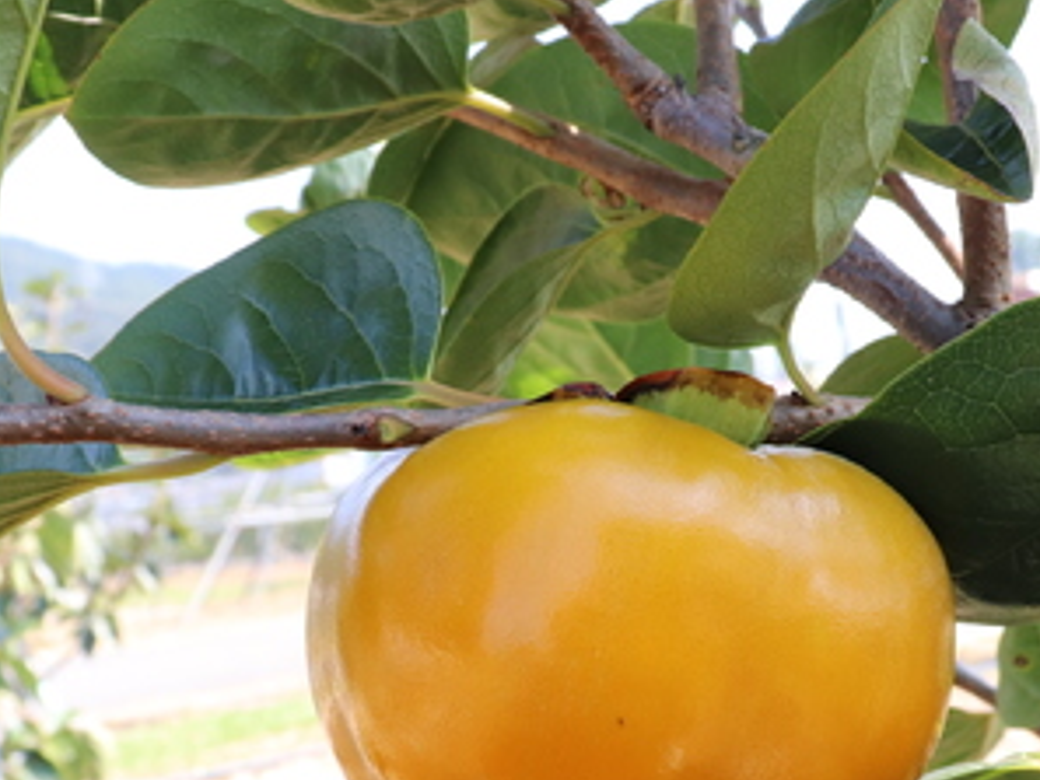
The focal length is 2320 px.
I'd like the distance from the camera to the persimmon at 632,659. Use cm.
29.6 cm
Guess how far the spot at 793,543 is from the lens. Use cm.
30.3 cm
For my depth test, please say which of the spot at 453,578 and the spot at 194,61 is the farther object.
the spot at 194,61
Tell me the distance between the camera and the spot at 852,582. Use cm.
30.5 cm
